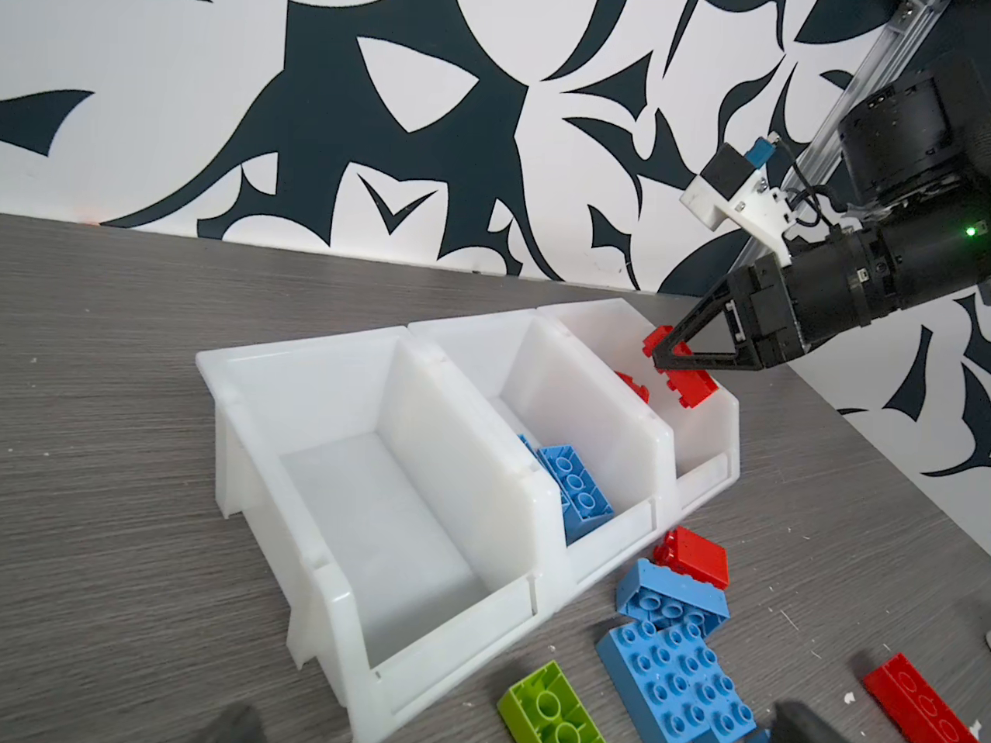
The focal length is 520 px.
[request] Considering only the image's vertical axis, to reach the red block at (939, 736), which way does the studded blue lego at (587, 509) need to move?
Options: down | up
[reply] down
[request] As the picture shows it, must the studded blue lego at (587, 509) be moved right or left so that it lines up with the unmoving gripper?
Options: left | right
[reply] left
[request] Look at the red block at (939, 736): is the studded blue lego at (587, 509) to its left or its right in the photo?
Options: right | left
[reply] left
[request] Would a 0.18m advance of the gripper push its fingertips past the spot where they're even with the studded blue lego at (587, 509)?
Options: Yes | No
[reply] No
